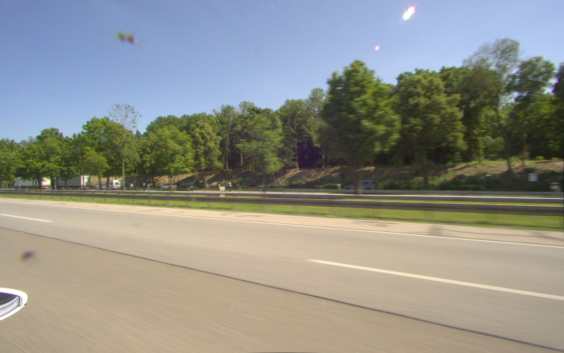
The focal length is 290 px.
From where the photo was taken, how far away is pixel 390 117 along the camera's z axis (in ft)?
73.5

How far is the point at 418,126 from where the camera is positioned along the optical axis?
34787 mm

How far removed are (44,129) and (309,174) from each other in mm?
54579

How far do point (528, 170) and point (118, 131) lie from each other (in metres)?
59.4

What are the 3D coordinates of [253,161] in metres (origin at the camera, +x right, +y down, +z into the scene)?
(-3.01, -2.06, 30.03)

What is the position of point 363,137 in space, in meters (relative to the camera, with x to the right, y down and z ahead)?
(6.07, -3.16, 21.47)

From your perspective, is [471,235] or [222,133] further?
[222,133]

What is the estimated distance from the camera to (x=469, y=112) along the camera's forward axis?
174ft

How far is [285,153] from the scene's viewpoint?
65950 mm

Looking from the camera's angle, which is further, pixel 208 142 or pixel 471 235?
pixel 208 142

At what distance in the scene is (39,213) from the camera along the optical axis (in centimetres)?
1448

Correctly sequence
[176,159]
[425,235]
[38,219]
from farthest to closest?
[176,159], [38,219], [425,235]

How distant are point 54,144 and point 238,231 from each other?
63.2 metres

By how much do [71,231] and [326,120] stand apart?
18.6 m

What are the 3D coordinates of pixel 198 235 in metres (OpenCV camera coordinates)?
(-2.39, 1.46, 8.21)

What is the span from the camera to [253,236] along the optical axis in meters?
8.03

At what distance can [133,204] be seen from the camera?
20173 millimetres

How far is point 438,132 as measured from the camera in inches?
1353

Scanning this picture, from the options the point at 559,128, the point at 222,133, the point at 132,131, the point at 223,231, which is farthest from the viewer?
the point at 222,133

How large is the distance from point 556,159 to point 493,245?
49057 millimetres

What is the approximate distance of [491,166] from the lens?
41.8 meters

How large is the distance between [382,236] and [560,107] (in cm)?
4302

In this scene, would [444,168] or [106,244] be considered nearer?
[106,244]
